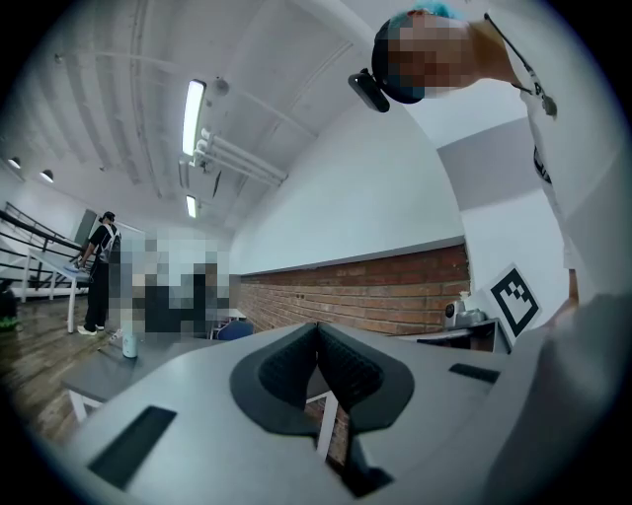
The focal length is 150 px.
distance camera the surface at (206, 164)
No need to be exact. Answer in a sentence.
The distance from the camera to the surface at (206, 164) is 201cm.
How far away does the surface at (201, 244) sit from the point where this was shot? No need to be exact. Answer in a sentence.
The camera sees the surface at (201, 244) at a depth of 455cm.
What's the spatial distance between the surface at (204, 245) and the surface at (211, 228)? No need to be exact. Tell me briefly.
Straight-line distance, the surface at (204, 245) to the surface at (211, 228): 66cm.
